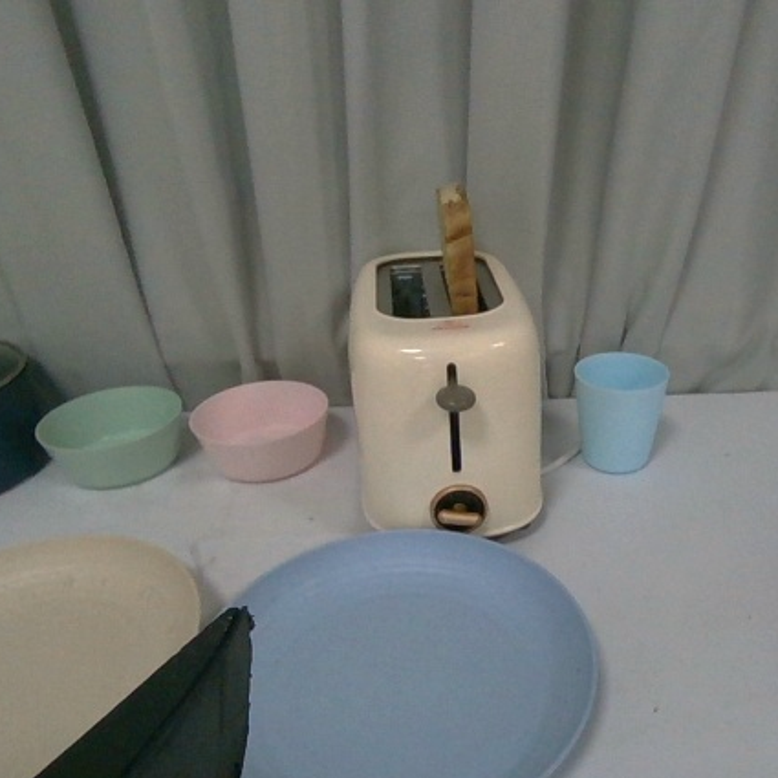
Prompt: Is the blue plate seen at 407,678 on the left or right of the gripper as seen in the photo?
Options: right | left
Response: left

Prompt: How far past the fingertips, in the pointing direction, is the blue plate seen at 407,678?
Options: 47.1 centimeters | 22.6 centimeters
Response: 22.6 centimeters

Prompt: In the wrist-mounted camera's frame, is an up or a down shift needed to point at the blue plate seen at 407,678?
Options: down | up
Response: down

